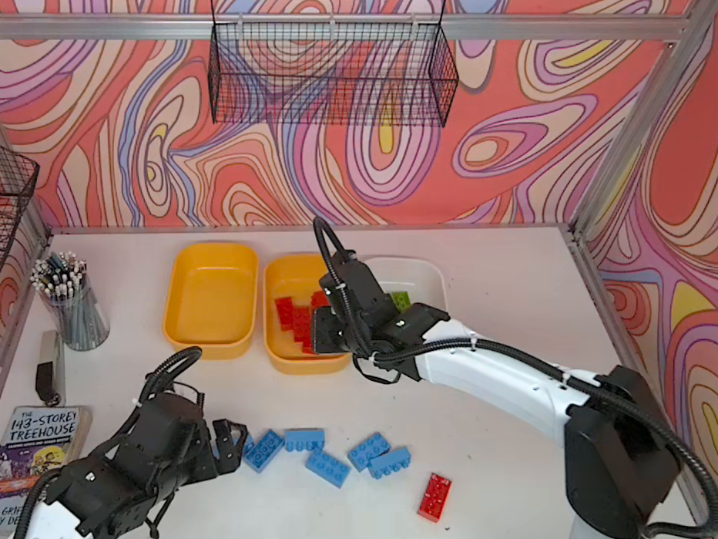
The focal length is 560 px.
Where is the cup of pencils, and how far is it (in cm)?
(61, 281), 91.5 cm
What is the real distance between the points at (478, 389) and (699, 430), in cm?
61.8
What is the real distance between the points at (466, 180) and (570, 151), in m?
0.209
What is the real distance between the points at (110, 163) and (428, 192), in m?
0.677
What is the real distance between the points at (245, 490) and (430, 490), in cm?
28.5
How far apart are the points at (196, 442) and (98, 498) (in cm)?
18.4
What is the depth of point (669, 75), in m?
0.988
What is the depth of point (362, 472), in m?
0.894
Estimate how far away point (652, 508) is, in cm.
48.4
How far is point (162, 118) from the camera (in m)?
1.085
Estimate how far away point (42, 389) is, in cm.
92.4
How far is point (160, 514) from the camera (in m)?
0.681
